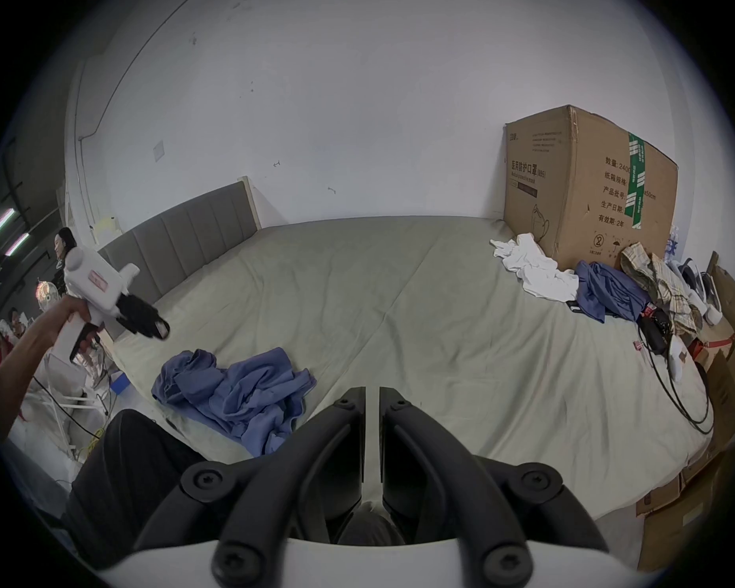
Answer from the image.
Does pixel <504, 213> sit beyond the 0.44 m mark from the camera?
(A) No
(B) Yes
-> B
